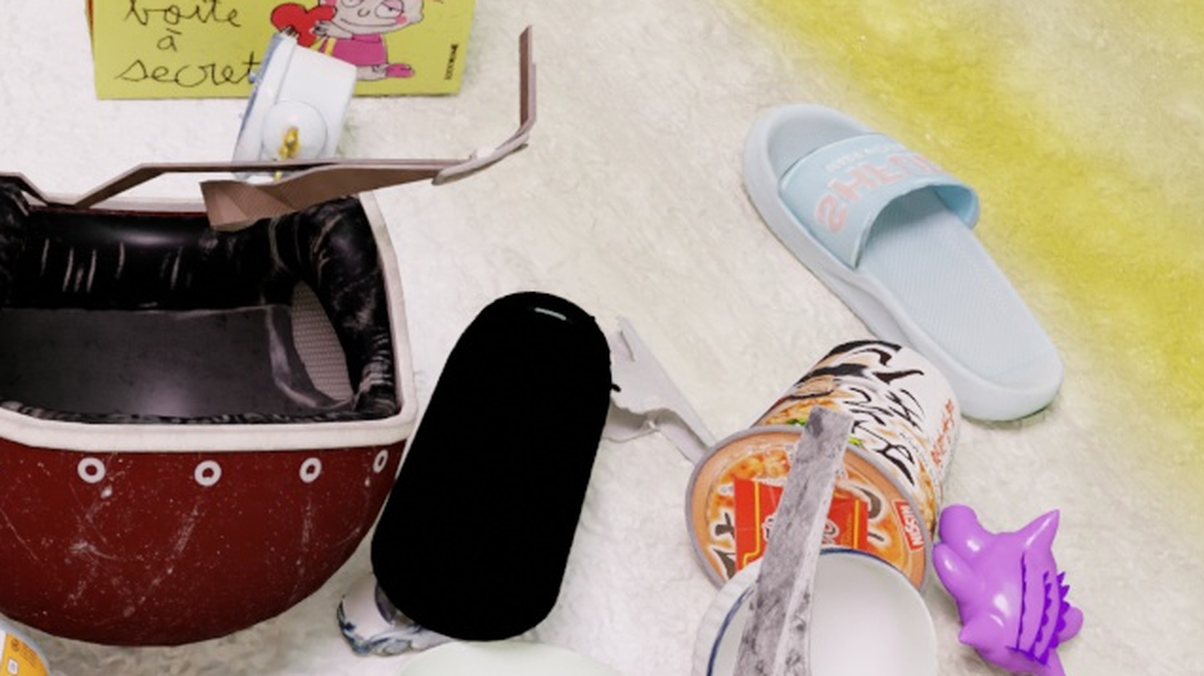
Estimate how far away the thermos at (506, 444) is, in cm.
83.8
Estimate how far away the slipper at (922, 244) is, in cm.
101.4
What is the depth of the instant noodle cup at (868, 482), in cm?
87.5
